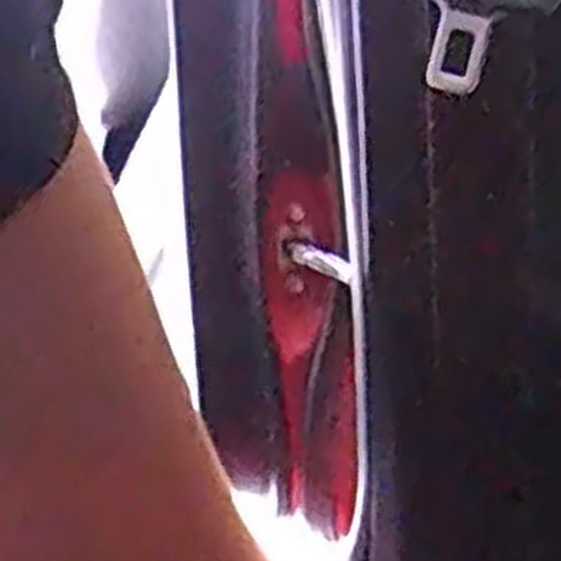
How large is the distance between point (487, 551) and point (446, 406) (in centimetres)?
10.3

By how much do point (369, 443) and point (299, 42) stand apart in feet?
0.85

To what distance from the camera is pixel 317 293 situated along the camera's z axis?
0.80 m

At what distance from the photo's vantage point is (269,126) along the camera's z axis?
772 mm

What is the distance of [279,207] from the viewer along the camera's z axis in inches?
30.86

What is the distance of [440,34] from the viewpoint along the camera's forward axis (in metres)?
0.50

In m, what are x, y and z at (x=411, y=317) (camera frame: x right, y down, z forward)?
(0.073, 0.021, 0.628)

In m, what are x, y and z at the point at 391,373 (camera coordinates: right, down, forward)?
(0.065, 0.054, 0.657)

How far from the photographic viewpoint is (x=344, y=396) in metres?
0.81

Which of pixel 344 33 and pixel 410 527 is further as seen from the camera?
pixel 410 527

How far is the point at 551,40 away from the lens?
1.633ft

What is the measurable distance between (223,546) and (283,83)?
0.54 m

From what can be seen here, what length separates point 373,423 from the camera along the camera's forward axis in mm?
682

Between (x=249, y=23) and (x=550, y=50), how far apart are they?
30.7 cm

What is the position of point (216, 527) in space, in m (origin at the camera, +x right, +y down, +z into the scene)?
(-0.014, 0.053, 0.242)

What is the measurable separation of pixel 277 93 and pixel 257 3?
5.9 cm

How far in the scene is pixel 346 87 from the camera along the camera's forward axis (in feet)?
2.02

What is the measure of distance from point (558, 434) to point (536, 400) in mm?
24

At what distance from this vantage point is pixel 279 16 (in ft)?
2.46
